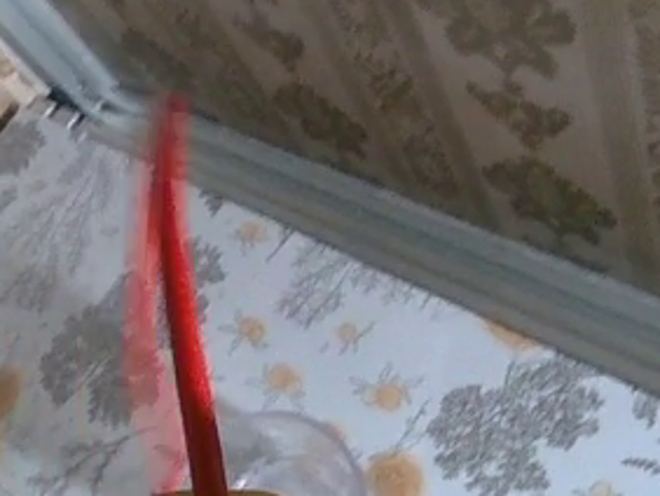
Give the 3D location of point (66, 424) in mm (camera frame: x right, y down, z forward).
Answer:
(-150, 101, 513)

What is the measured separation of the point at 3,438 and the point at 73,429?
0.160 feet

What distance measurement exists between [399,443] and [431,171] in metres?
0.147

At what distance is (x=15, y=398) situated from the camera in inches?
21.01

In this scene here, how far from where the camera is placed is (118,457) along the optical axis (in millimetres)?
492

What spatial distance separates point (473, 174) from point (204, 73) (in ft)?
0.624

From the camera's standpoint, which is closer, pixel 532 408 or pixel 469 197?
pixel 532 408

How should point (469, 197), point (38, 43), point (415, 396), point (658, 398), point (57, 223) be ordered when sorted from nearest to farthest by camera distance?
point (658, 398) → point (415, 396) → point (469, 197) → point (57, 223) → point (38, 43)

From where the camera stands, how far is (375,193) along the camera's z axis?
0.541 m

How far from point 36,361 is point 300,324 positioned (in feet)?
0.562

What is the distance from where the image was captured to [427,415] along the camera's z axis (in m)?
0.448

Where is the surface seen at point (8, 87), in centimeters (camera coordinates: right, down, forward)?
(-24.5, -12.2, 66.8)

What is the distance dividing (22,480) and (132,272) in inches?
5.34

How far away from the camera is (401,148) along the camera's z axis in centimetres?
49.7

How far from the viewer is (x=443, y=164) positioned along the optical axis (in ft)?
1.596

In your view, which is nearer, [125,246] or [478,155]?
[478,155]

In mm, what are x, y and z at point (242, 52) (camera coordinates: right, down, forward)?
(-49, -109, 504)

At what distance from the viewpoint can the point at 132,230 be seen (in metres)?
0.566

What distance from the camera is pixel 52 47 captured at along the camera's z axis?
647mm

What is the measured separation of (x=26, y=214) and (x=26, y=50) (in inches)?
4.96

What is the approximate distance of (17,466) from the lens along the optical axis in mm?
510

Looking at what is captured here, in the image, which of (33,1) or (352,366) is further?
(33,1)

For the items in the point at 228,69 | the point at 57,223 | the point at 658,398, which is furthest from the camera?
the point at 57,223
